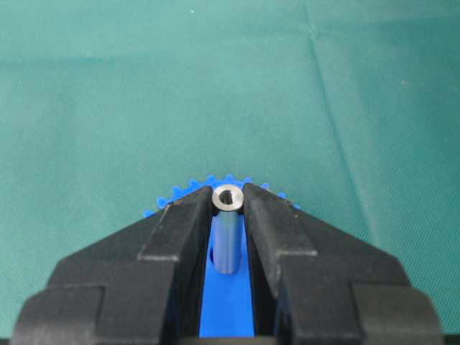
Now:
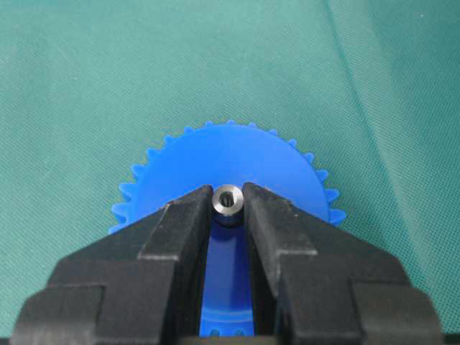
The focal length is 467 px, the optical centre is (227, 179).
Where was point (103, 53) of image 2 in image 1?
[122, 111]
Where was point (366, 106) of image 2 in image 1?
[349, 162]
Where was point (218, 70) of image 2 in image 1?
[221, 127]
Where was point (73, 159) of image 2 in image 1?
[93, 203]
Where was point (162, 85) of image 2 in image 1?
[173, 140]
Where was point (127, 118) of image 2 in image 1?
[141, 169]
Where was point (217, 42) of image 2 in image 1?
[221, 103]
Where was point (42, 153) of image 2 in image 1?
[66, 197]
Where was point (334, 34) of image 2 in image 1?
[324, 97]
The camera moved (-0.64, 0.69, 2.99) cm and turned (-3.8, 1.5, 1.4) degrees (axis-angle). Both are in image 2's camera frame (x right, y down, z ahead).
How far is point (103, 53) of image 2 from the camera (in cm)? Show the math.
Same point in image 1: (122, 111)
Lens distortion: small
With the camera's turn undone = (122, 111) rotated by (3.8, -1.5, -1.4) degrees = (106, 81)
Parallax in y = 81 - 53 = 28 px
Pixels from centre = 81 - 179 = -98 px
Depth = (focal length * move down - pixels from centre * move ahead) / parallax = (467 * 0.69 - (-98) * 2.99) / 28 = (322.23 - (-293.02)) / 28 = 615.25 / 28 = 22.0 cm
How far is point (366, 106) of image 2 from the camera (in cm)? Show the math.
Same point in image 1: (349, 162)
Lens distortion: small
With the camera's turn undone = (349, 162) rotated by (3.8, -1.5, -1.4) degrees = (336, 128)
Parallax in x = 336 - 366 = -30 px
Pixels from centre = 336 - 227 = 109 px
Depth = (focal length * move right - pixels from centre * move ahead) / parallax = (467 * (-0.64) - 109 * 2.99) / (-30) = (-298.88 - 325.91) / (-30) = -624.79 / (-30) = 20.8 cm
